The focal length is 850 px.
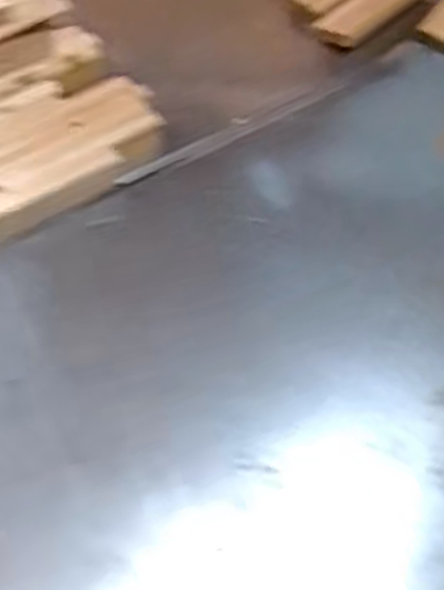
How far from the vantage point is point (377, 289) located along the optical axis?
0.662m

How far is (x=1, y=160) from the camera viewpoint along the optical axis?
0.634m

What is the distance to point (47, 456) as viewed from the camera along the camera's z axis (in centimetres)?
58.5

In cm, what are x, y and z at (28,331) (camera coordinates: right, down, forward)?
(-13.9, 2.5, 61.2)

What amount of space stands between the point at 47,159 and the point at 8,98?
0.065m

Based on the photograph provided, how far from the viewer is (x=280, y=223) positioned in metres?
0.676

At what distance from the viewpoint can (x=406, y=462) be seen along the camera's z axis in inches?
24.18

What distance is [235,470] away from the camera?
60.6 centimetres

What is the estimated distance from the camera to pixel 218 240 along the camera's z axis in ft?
2.188

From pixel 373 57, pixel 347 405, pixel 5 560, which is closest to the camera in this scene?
pixel 5 560

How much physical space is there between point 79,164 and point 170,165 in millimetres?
83

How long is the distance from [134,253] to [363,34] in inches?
12.01

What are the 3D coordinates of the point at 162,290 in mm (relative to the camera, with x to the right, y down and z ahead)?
(-46, -4, 653)

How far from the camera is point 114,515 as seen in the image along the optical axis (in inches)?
22.95

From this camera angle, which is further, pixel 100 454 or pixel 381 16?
pixel 381 16

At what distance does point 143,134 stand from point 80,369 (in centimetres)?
19.3

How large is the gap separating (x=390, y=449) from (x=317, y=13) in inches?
15.47

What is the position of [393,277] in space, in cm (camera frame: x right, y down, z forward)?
(13.3, -1.4, 66.6)

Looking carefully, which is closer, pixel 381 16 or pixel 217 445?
pixel 217 445

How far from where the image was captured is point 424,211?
27.02 inches

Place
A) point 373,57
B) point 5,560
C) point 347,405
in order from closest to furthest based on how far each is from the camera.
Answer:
point 5,560 < point 347,405 < point 373,57

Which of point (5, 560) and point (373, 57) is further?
point (373, 57)
